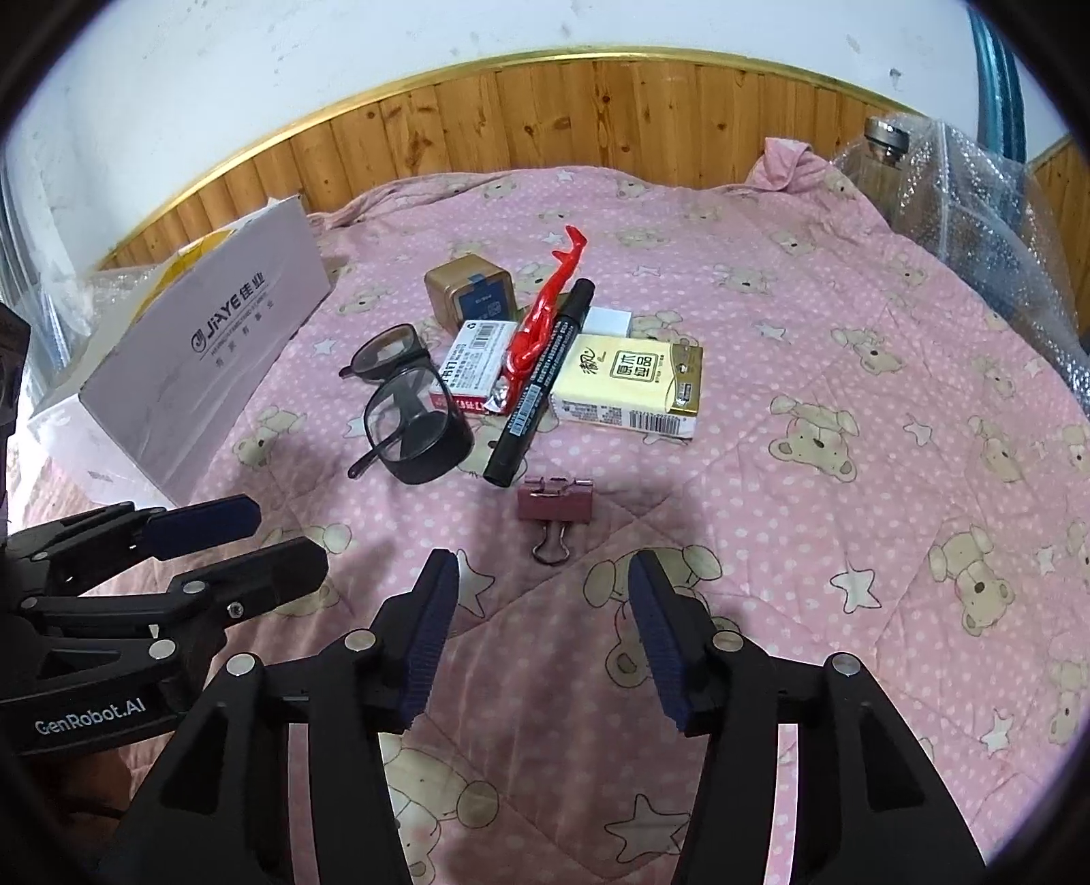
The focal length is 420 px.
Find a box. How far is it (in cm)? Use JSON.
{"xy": [641, 385], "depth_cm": 20.4}
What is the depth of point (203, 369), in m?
0.24
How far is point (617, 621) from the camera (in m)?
0.15
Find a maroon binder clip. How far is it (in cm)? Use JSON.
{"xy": [558, 502], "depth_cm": 18.6}
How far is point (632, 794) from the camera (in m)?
0.11
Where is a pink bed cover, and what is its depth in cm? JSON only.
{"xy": [879, 489], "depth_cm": 16.5}
